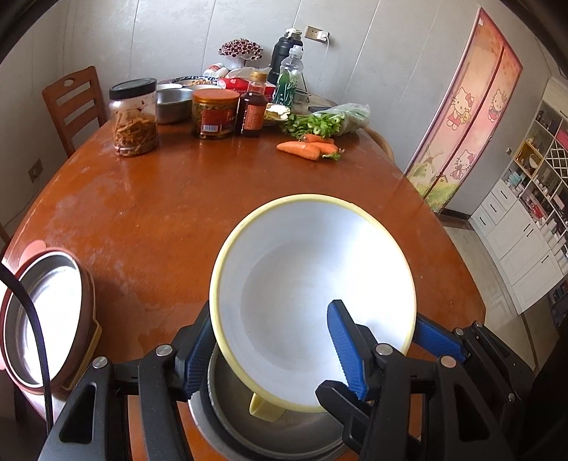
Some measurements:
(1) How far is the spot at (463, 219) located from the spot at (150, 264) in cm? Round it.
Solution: 336 centimeters.
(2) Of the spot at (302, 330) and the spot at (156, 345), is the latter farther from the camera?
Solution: Yes.
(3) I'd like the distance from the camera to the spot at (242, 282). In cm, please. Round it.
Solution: 12 centimeters.
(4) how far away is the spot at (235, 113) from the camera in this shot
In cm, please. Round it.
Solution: 45 centimeters.
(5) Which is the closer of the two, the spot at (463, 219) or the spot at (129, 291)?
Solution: The spot at (129, 291).
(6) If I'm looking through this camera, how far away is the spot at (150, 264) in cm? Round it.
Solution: 23 centimeters.
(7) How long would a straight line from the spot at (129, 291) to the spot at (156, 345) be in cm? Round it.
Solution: 7 centimeters.
